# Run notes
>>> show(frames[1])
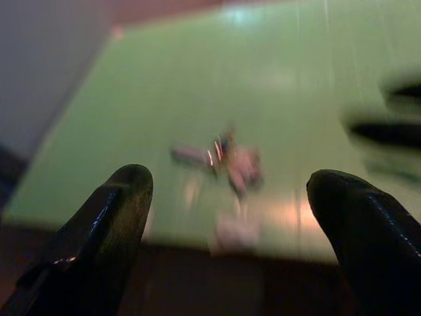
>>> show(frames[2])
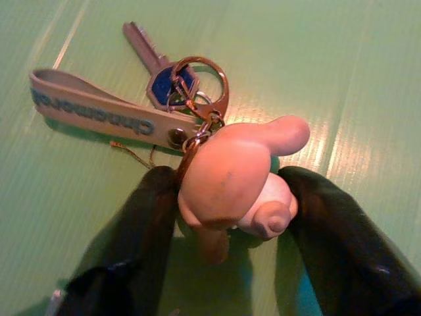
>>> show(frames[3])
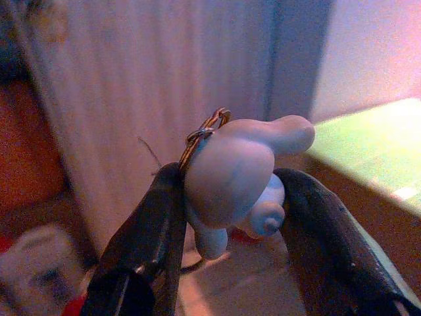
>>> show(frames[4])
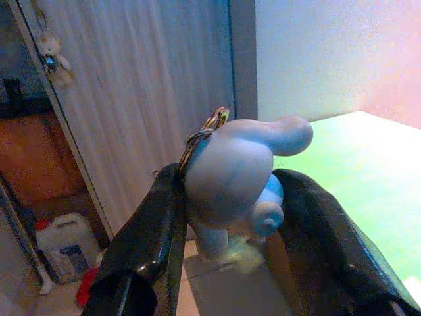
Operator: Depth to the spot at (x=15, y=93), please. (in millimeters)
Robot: approximately 792 millimetres
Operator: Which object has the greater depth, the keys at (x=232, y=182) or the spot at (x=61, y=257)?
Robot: the spot at (x=61, y=257)
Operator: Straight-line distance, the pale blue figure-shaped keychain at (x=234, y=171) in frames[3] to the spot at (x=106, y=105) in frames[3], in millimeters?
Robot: approximately 534 millimetres
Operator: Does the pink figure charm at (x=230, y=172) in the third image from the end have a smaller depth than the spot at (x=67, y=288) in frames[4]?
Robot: yes
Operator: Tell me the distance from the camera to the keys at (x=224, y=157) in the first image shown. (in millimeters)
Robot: approximately 354 millimetres
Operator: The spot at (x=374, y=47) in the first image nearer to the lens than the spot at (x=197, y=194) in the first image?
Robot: no
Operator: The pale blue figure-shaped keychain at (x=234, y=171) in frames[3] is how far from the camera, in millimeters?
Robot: approximately 74 millimetres
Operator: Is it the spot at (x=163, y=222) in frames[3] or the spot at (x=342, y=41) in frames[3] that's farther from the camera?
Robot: the spot at (x=342, y=41) in frames[3]
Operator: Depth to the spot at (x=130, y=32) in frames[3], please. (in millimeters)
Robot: approximately 507 millimetres
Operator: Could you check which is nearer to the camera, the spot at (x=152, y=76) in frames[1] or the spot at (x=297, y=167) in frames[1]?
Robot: the spot at (x=297, y=167) in frames[1]
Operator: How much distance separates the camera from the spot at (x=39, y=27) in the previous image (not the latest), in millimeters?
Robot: approximately 439 millimetres
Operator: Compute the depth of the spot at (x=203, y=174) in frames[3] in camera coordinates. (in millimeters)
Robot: approximately 77 millimetres
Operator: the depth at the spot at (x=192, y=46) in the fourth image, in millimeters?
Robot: approximately 769 millimetres
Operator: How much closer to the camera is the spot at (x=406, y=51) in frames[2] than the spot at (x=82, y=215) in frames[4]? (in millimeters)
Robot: 796 millimetres
